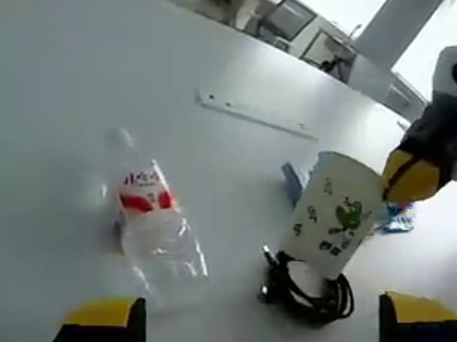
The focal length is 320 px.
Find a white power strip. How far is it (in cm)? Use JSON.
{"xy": [212, 100], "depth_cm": 54.8}
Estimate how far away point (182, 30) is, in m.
0.76
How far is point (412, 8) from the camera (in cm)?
267.6
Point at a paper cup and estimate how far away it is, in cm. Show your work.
Location: (338, 209)
Opposite edges: (312, 267), (361, 163)
Apparent size = √((361 - 312)² + (267 - 163)²) = 115 px
Actual size ≈ 8.3 cm
Depth = focal length × actual size / apparent size = 320 × 8.3 / 115 = 23.1 cm
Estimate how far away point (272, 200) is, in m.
0.42
